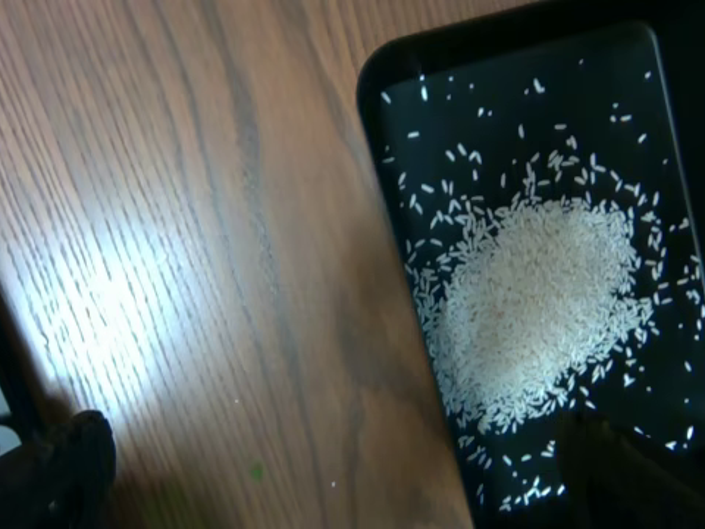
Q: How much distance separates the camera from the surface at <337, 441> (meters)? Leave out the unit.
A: 0.260
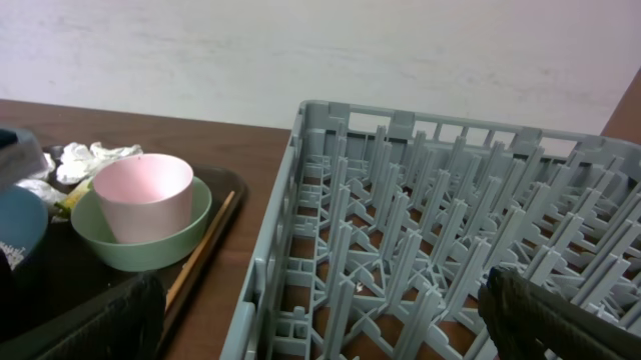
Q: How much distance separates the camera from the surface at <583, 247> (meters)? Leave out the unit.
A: 0.385
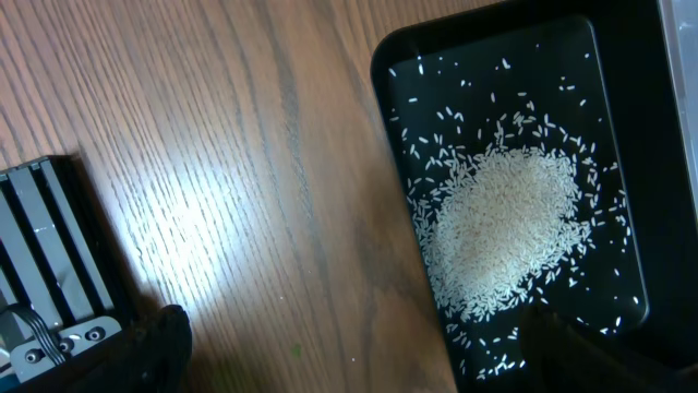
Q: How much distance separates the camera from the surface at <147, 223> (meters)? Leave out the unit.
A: 0.241
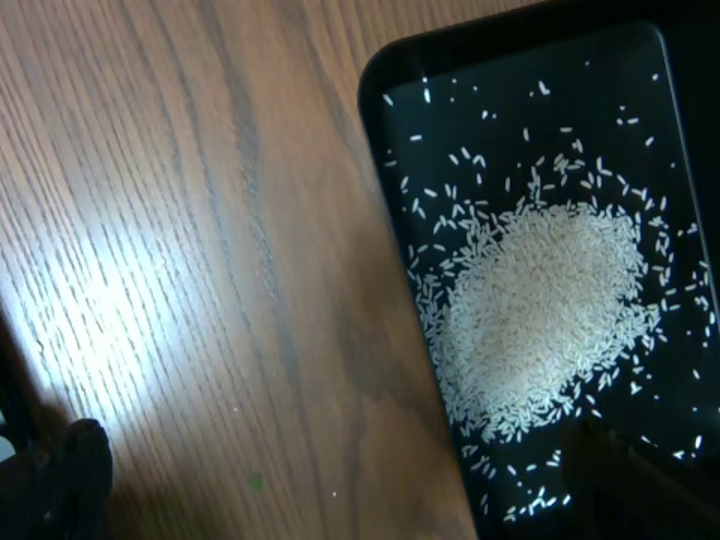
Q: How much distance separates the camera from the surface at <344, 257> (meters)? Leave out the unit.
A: 0.251
